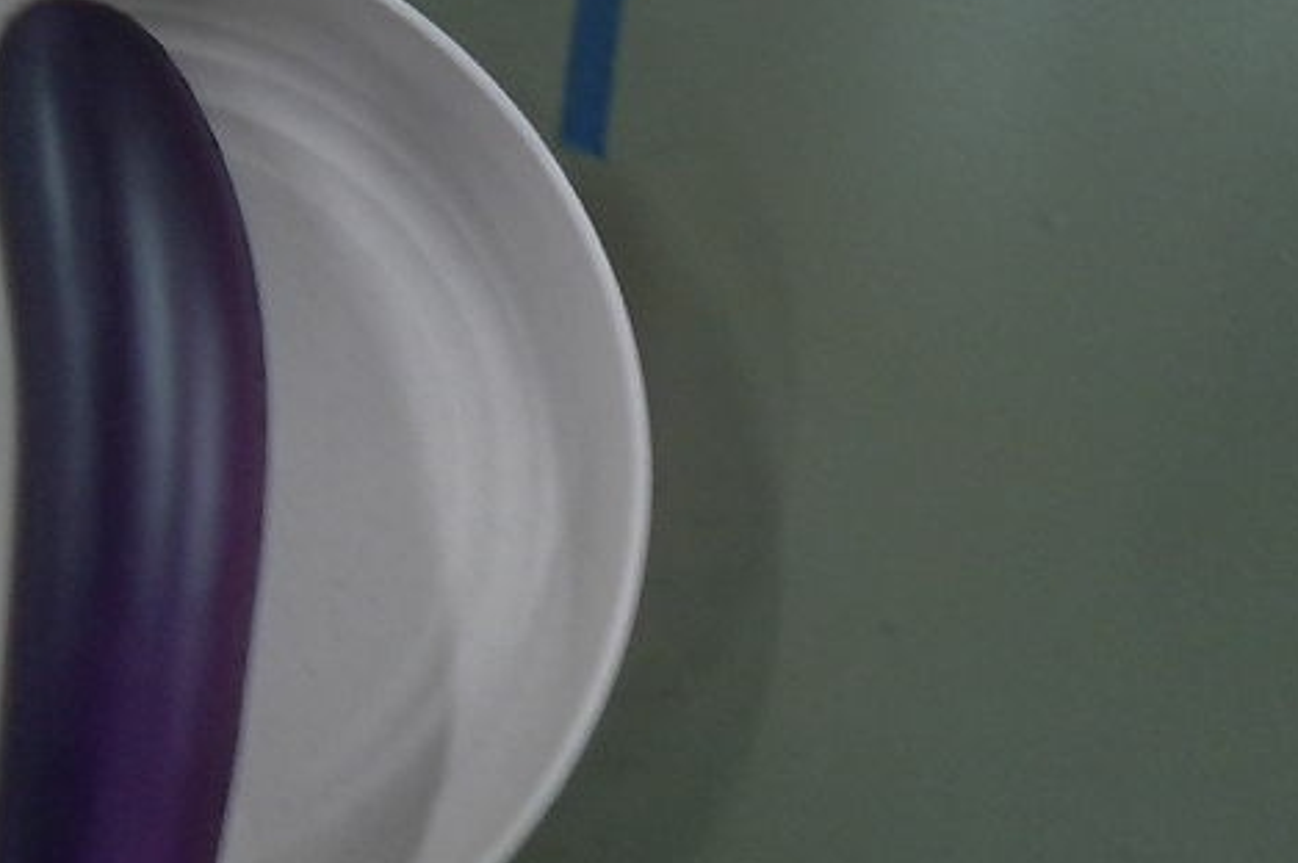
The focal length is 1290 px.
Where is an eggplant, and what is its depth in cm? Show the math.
Pixel: (125, 264)
Opposite edges: (11, 572), (254, 581)
Size in the image = √((254 − 11)² + (581 − 572)²) = 243 px
Actual size ≈ 4.4 cm
Distance from the camera = focal length × actual size ÷ size in the image = 1290 × 4.4 ÷ 243 = 23.4 cm
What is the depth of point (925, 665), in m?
0.274
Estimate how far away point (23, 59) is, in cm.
23.7
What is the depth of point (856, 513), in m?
0.272
